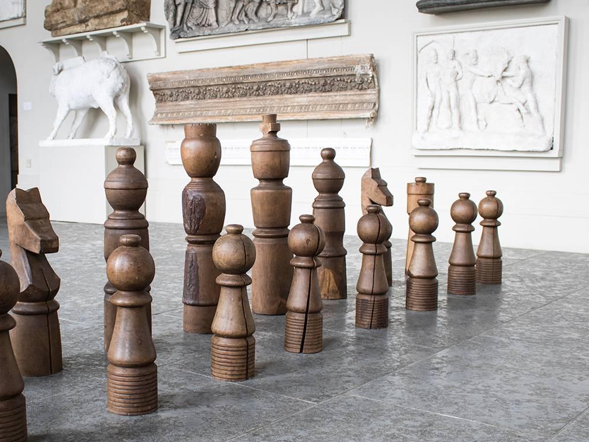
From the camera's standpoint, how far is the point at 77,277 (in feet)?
14.2

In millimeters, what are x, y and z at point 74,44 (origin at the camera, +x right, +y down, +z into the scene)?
(-2706, -2168, 9291)

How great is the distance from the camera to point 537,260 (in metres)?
5.36

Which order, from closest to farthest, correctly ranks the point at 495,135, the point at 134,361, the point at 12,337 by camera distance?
1. the point at 134,361
2. the point at 12,337
3. the point at 495,135

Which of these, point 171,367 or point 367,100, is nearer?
point 171,367

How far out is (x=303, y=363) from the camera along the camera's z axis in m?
2.50

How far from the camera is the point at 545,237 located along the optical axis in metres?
6.32

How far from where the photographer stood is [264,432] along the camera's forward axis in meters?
1.85

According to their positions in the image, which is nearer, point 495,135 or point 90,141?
point 495,135

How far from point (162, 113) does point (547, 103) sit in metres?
4.17

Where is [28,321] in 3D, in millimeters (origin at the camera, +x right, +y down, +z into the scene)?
(-812, 306, 2275)

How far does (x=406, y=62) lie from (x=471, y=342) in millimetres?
4567

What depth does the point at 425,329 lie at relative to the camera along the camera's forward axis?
9.83 feet

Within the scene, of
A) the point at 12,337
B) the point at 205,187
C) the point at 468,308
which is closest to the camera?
the point at 12,337

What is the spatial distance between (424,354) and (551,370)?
1.33 feet

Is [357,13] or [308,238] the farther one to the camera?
[357,13]

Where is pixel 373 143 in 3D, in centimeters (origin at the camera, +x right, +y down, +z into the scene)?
(73, -72, 719)

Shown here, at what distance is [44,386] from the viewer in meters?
2.20

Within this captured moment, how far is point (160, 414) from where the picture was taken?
6.47 feet

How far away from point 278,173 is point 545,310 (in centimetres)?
136

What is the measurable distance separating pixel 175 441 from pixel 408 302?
1.78 meters

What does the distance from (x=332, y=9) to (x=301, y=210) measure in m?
1.93

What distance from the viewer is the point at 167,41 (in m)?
8.55
